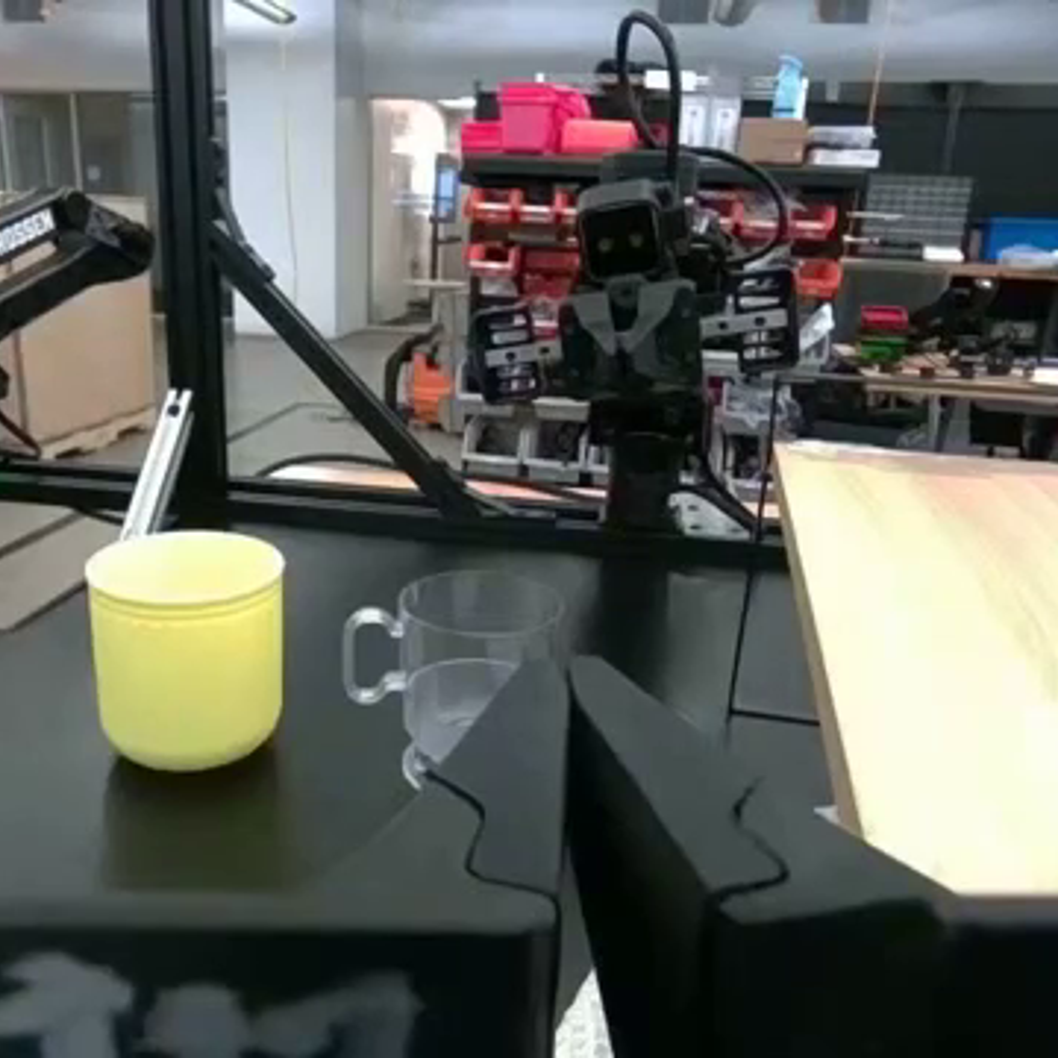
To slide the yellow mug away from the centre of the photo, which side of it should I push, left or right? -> right
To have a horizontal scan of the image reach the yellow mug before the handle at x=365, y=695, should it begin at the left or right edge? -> left
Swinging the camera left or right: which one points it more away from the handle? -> right
